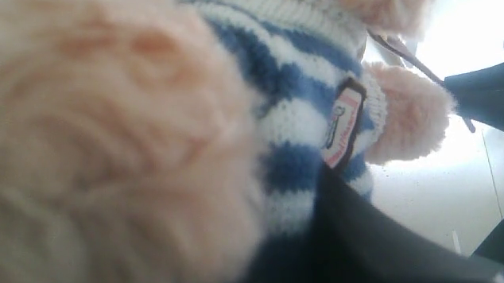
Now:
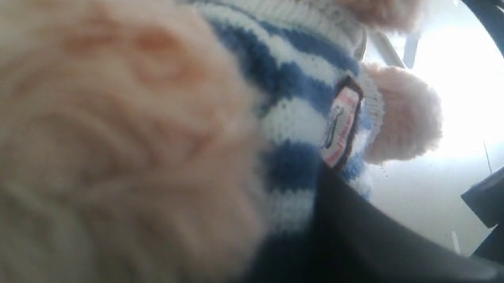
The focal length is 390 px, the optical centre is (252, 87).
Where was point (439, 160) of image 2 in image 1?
[440, 160]
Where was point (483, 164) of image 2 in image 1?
[485, 164]
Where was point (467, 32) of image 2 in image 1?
[469, 32]
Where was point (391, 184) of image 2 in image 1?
[392, 183]
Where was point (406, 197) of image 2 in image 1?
[407, 197]
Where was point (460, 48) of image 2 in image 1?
[463, 48]
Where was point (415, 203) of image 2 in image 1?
[416, 202]
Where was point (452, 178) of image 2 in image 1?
[454, 178]
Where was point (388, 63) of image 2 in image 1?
[389, 62]
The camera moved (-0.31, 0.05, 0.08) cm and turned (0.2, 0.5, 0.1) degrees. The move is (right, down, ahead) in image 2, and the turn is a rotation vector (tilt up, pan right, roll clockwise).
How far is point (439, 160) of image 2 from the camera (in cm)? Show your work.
Same point in image 1: (440, 160)
Lens distortion: small
With the camera's turn undone = (440, 160) rotated by (-0.2, -0.5, -0.1) degrees = (436, 161)
Disparity in x = 436 − 439 = -3 px, too small to triangulate
Depth ≈ 63.5 cm
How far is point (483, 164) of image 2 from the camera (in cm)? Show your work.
Same point in image 1: (485, 164)
Lens distortion: small
With the camera's turn undone = (485, 164) rotated by (-0.2, -0.5, -0.1) degrees = (481, 165)
Disparity in x = 481 − 483 = -2 px, too small to triangulate
Depth ≈ 79.9 cm
